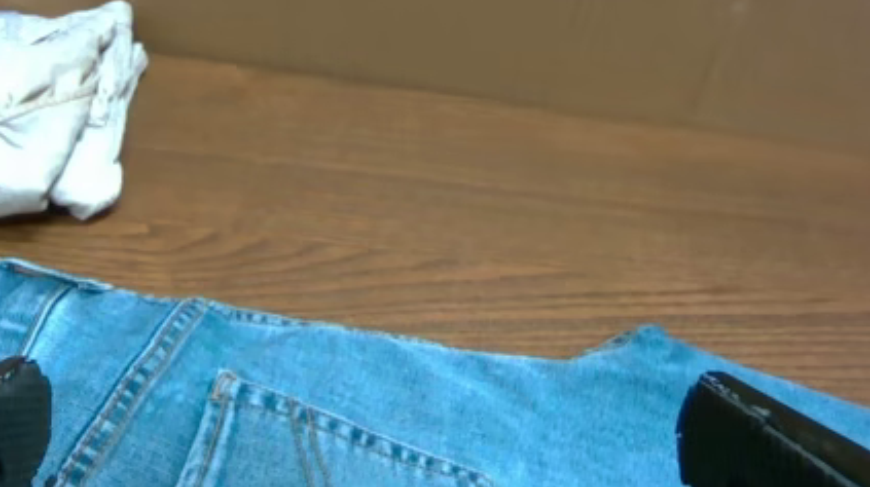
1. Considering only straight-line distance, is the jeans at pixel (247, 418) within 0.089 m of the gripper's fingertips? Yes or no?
No
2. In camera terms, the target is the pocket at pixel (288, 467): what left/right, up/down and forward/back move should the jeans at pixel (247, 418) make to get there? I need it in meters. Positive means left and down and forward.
(-0.019, +0.012, -0.017)
